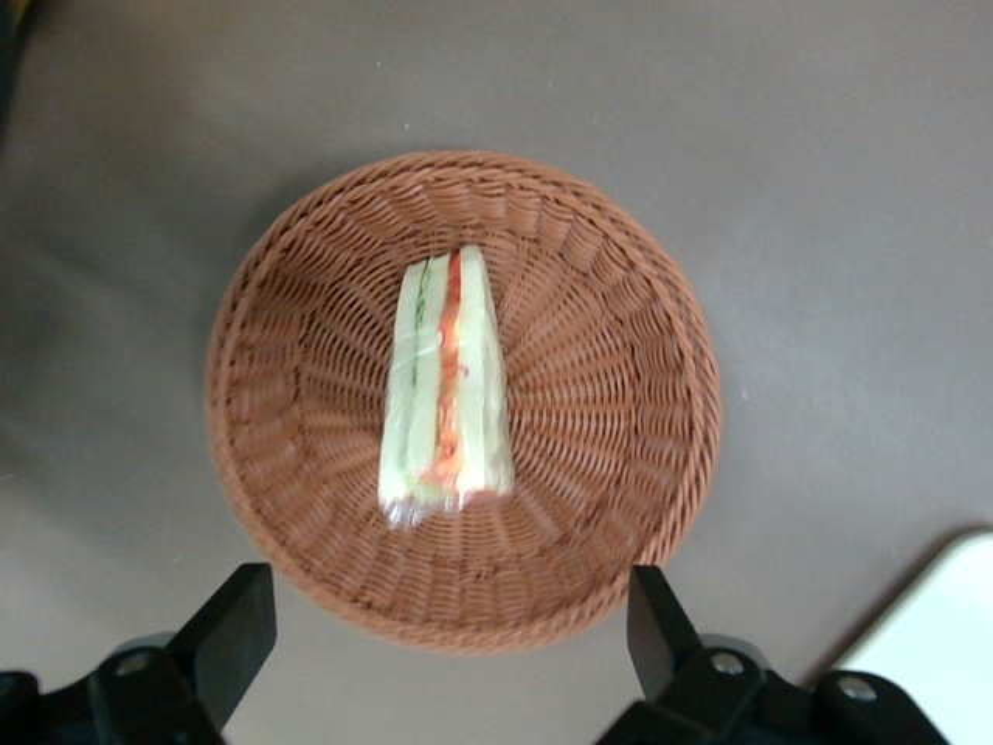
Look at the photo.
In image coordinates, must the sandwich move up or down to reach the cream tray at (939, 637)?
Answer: down
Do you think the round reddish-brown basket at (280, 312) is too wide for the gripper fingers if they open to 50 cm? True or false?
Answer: false
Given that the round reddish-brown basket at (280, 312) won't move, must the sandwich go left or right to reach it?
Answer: left
